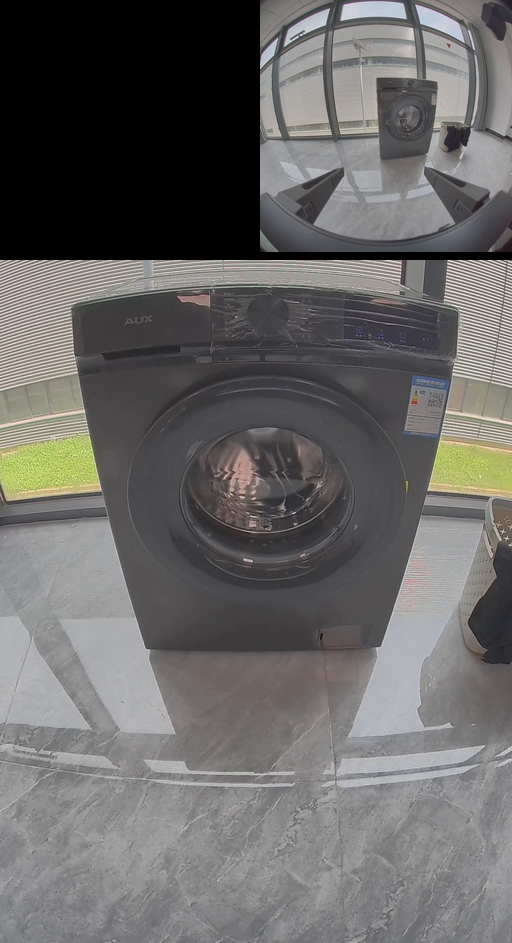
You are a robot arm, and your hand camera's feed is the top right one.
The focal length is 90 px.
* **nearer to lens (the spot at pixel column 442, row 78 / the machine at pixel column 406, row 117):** machine at pixel column 406, row 117
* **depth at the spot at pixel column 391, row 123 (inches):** 30.6
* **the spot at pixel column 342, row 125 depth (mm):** 1401
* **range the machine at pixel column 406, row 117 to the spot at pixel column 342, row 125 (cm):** 114.6
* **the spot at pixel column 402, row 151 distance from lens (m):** 0.898
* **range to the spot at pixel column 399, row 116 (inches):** 30.9
